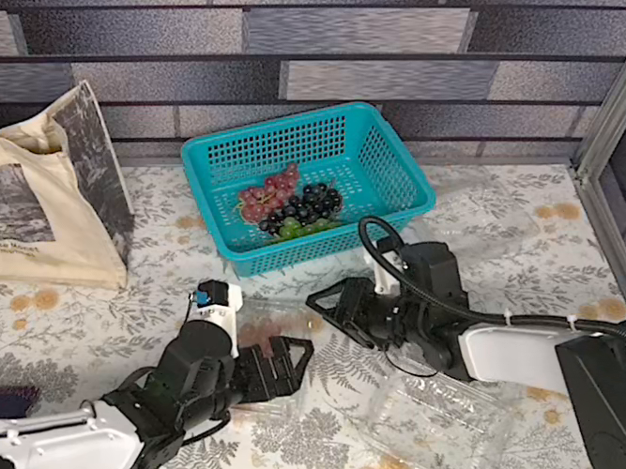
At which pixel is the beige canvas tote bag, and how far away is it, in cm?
(46, 199), 94.8 cm
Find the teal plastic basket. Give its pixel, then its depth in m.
(273, 194), 1.147 m
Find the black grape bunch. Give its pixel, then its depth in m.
(314, 201), 1.128 m
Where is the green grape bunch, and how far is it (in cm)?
(290, 229), 108.3 cm
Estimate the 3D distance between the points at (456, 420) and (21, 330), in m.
0.639
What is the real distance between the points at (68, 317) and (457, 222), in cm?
65.8
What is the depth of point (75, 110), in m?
0.901
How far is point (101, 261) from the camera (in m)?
1.037
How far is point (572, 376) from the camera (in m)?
0.539
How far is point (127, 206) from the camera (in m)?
1.124
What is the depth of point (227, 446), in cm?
90.3
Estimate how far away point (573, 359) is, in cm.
53.2
